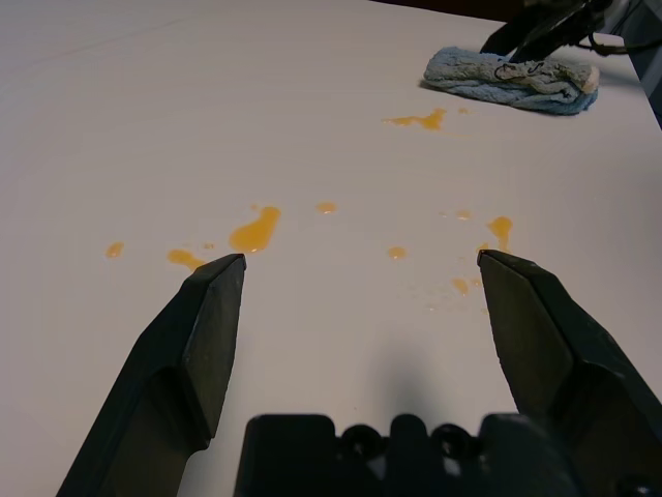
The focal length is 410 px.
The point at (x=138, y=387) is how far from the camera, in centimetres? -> 7.3 cm
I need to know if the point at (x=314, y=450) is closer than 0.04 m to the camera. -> Nope
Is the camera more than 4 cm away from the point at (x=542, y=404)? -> Yep
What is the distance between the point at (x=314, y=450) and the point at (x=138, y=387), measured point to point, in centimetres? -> 3.6 cm
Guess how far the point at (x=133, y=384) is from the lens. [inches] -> 2.9 in
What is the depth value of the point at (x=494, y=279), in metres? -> 0.117 m
